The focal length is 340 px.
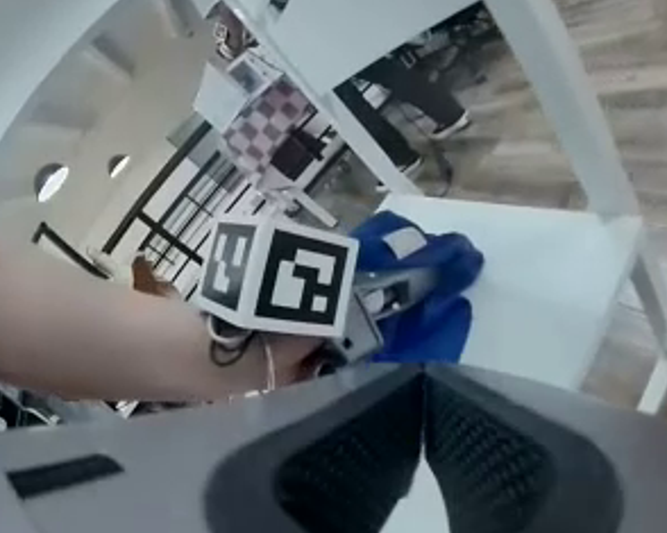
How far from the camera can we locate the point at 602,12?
100.4cm

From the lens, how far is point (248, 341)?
232mm

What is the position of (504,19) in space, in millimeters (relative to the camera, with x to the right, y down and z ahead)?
(88, -135, 138)

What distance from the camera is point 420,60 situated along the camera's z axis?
2580mm

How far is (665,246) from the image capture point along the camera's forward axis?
1.550ft

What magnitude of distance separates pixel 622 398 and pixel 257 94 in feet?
5.83

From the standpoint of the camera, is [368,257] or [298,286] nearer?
[298,286]

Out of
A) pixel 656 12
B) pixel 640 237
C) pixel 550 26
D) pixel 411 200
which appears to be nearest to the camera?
pixel 550 26

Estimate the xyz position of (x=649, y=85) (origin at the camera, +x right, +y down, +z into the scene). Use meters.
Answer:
(0.943, -0.527, 0.640)

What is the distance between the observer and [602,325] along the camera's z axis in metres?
0.18

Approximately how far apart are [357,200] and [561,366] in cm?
178.7

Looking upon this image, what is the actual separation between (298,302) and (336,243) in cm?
4.4

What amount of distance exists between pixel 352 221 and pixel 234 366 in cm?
159.0

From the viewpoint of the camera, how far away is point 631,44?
2.517ft

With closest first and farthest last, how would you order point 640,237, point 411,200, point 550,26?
point 550,26, point 640,237, point 411,200

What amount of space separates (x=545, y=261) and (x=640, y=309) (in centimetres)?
46.4

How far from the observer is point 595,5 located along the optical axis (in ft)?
3.54

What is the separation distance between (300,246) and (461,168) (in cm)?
122.7

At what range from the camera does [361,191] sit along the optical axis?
1951 mm

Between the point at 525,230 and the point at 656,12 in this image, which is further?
the point at 656,12

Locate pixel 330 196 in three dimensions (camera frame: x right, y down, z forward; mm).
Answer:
(-33, -475, 2332)

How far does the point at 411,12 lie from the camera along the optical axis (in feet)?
0.60

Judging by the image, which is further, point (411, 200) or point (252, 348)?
point (411, 200)
